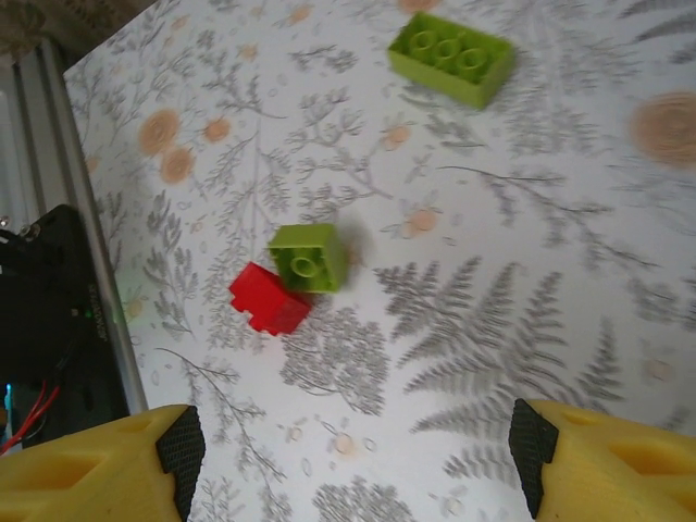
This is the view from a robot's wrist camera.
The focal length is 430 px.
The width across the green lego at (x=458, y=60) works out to 3.6 cm.
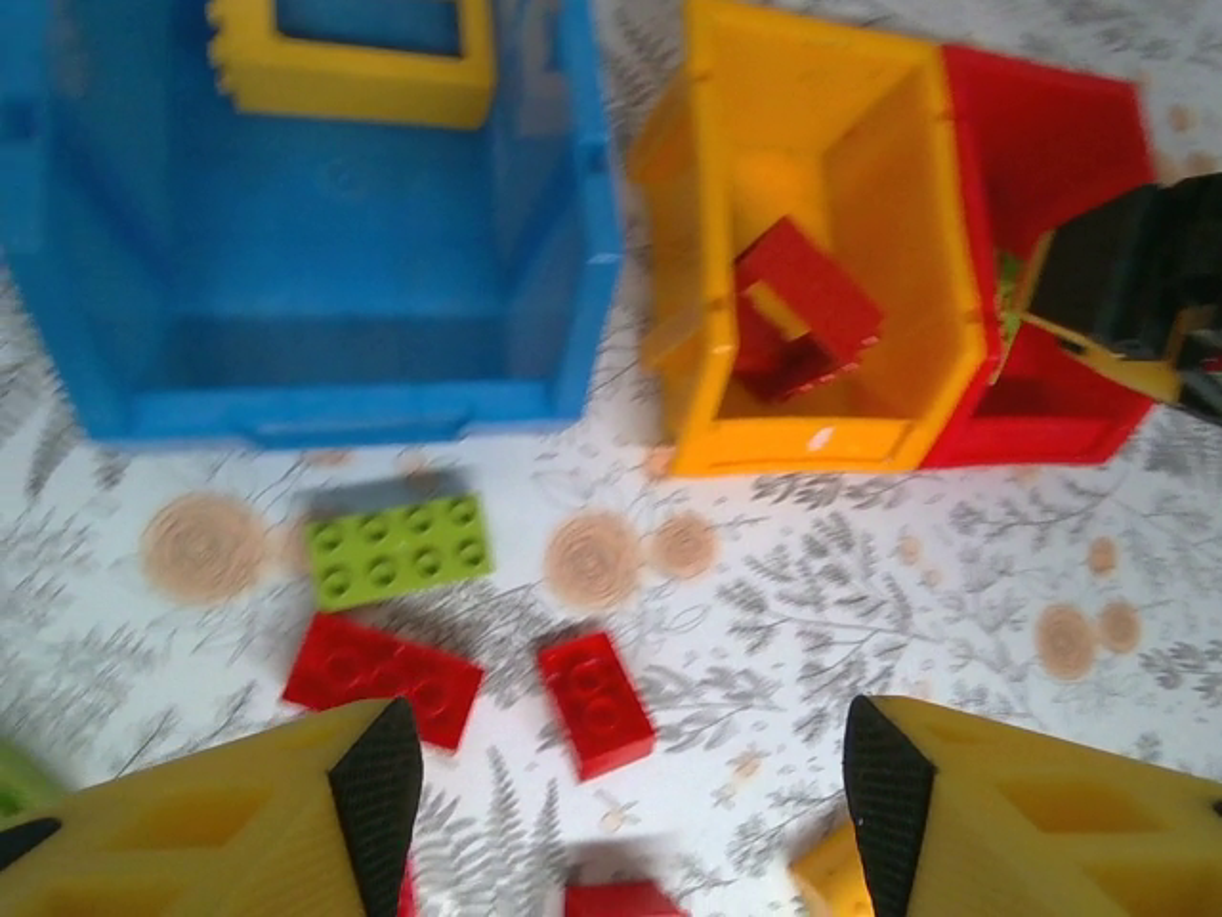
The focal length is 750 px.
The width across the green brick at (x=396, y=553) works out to 3.1 cm.
